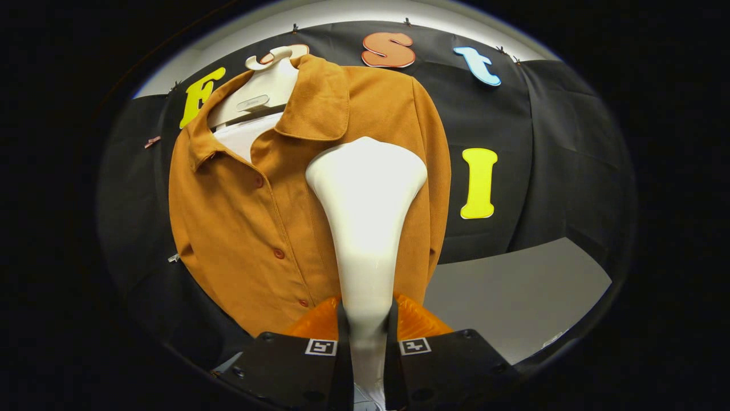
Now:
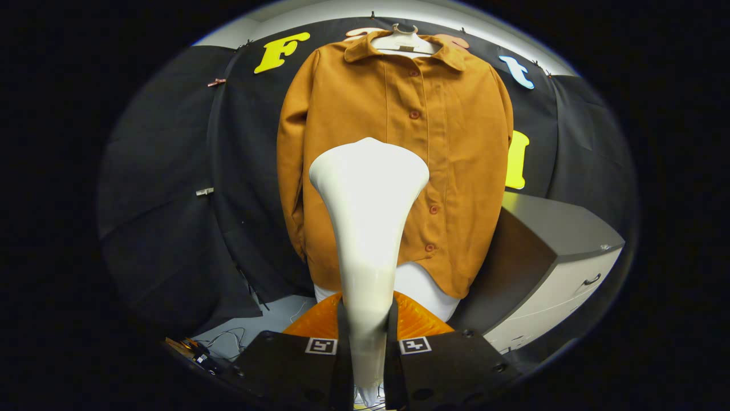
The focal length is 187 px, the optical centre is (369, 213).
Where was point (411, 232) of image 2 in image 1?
hidden
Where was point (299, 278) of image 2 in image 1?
hidden
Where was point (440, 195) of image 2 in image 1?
hidden
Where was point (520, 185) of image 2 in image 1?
[487, 213]
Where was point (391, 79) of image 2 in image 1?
[236, 199]
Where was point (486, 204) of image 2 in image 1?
hidden
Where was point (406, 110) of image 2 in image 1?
[266, 244]
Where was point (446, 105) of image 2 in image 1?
[313, 226]
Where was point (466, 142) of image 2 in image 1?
hidden
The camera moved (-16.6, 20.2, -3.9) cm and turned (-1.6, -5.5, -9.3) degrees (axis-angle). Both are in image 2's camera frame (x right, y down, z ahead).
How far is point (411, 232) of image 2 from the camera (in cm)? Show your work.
Match in image 1: hidden, so can't triangulate
Depth: about 30.1 cm
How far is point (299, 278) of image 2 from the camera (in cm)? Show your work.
Match in image 1: hidden, so can't triangulate
Depth: about 99.1 cm
